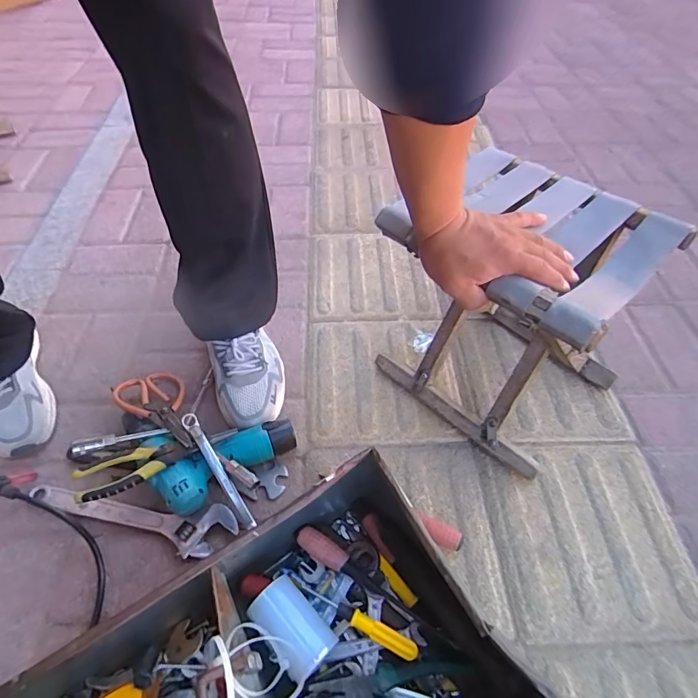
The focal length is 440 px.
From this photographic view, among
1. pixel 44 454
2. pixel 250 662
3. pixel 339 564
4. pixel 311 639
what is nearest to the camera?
pixel 250 662

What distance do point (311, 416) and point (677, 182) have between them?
40.40 inches

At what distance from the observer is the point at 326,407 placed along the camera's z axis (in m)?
0.68

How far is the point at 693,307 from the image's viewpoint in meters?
0.77

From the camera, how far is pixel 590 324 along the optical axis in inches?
16.12

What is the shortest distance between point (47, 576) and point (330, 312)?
0.56 metres

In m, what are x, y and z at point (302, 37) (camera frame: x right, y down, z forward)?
(-0.182, -1.208, 1.712)

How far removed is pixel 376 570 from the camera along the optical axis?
1.634 feet

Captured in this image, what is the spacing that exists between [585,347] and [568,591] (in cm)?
30.8

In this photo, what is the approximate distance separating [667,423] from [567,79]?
1.43 m

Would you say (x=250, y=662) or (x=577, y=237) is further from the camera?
(x=577, y=237)

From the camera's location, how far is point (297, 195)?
3.398ft

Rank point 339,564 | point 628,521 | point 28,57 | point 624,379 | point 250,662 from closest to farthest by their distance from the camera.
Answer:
point 250,662
point 339,564
point 628,521
point 624,379
point 28,57

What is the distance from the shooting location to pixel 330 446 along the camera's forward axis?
637 mm

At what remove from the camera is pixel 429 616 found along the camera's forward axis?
479 mm

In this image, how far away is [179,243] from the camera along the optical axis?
61.9 cm

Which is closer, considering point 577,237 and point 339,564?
point 339,564

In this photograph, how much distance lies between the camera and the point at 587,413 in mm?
664

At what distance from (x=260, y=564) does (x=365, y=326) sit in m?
0.42

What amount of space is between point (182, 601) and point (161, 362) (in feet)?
1.24

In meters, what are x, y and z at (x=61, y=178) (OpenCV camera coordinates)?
(-0.718, -0.425, 1.085)

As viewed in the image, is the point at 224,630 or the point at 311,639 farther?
the point at 311,639

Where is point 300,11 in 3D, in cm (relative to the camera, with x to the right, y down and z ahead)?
(-21.5, -147.9, 193.4)
